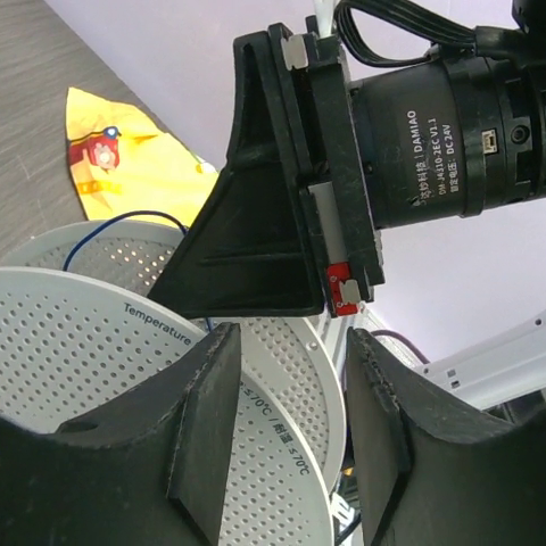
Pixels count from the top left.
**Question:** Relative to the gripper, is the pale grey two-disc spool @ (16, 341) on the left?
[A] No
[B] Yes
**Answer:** [B]

